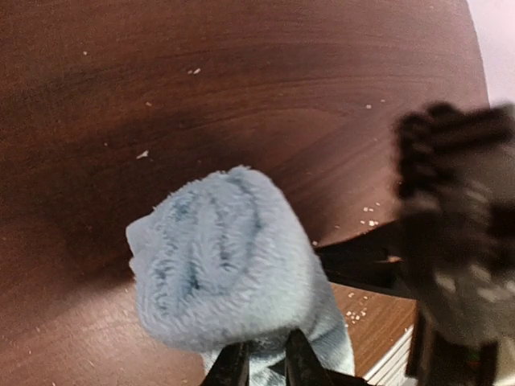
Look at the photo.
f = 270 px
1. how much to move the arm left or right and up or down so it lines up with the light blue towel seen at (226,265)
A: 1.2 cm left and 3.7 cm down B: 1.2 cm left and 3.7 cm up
B
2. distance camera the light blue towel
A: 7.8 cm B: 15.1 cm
A
